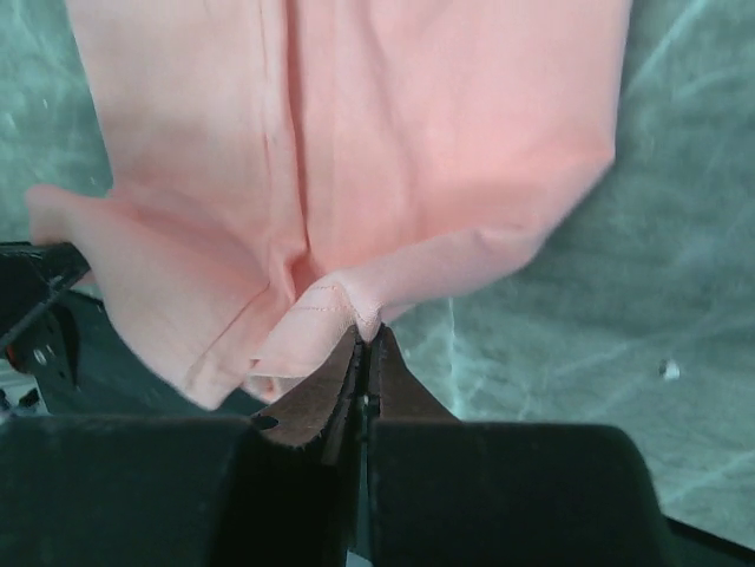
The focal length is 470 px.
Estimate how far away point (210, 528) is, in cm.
3.0
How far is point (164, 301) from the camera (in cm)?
19.3
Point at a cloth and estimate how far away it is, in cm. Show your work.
Location: (332, 164)
Edge pixels: (27, 204), (576, 204)
Apparent size = 576 - 27 = 549 px
Real size ~ 22.1 cm
Depth = focal length * real size / apparent size = 470 * 22.1 / 549 = 18.9 cm
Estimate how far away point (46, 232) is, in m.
0.195
